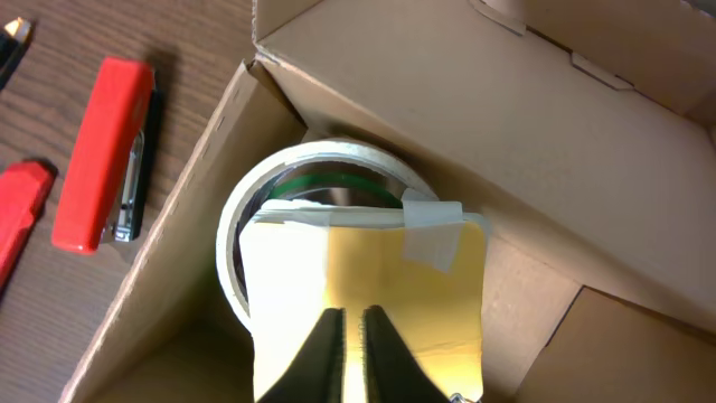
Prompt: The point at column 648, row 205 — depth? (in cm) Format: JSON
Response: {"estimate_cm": 13.6}

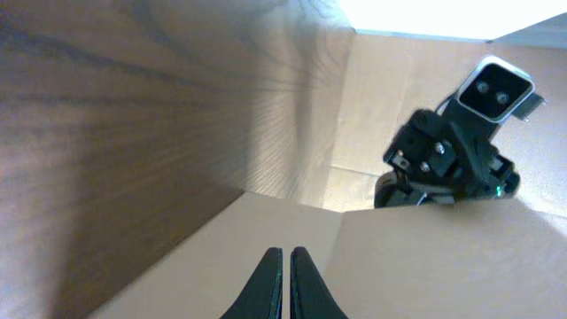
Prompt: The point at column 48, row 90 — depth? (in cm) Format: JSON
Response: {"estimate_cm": 10.0}

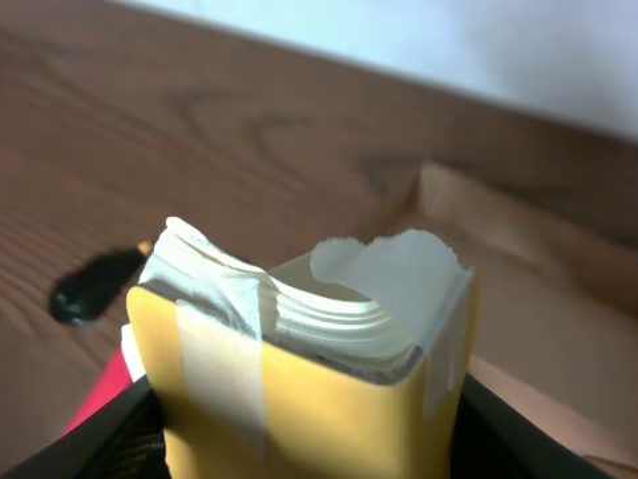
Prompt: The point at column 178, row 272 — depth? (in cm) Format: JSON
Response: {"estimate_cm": 7.2}

